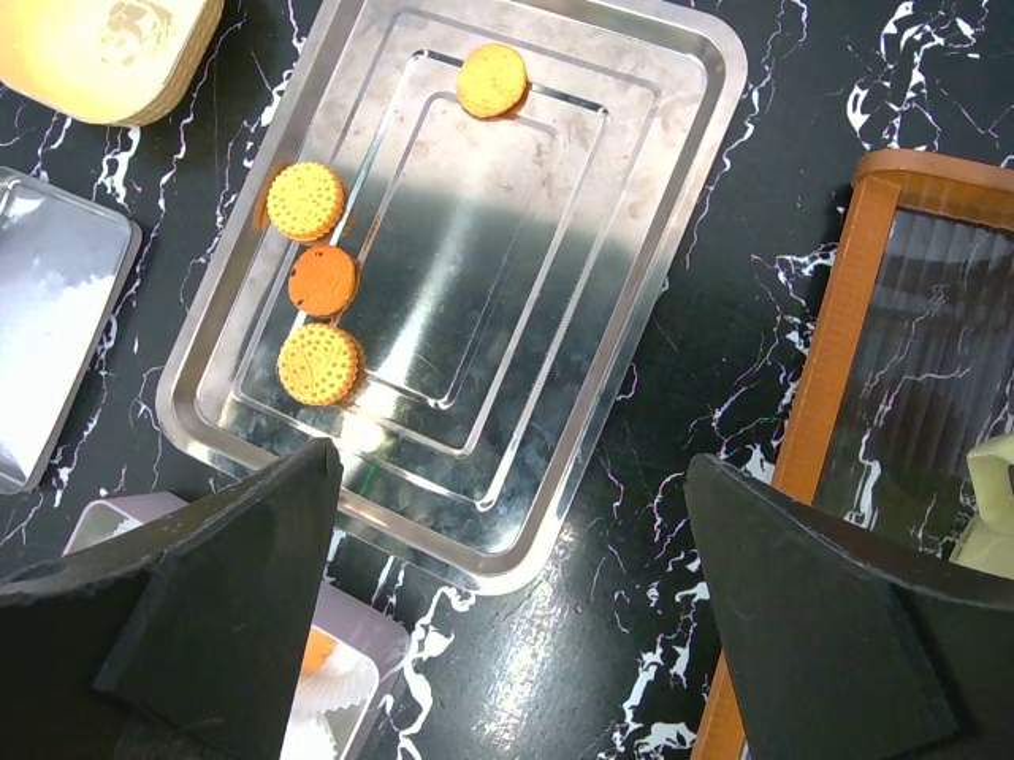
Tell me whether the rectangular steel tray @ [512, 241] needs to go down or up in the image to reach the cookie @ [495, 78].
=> up
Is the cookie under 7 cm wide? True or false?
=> true
